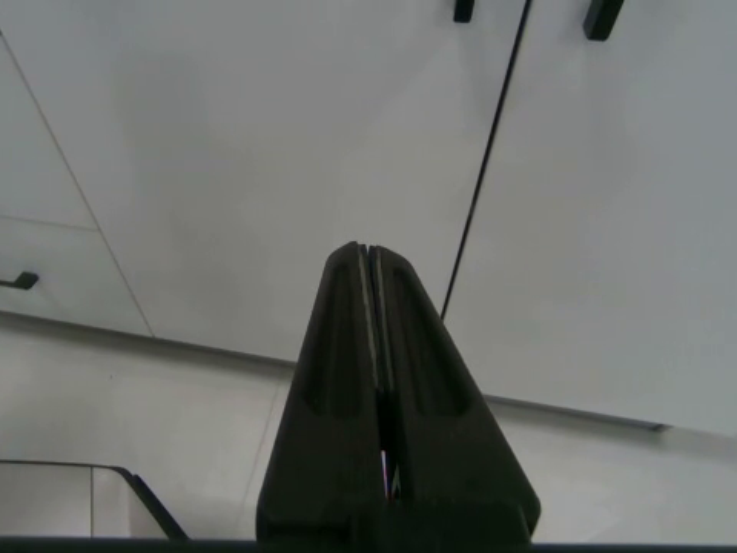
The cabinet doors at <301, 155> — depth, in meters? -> 0.436 m
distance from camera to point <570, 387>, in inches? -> 26.7 in
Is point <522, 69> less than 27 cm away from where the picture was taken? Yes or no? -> no
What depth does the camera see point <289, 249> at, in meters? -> 0.533 m
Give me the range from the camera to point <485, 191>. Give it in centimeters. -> 44.9 cm
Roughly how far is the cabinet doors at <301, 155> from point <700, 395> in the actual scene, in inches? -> 22.2 in
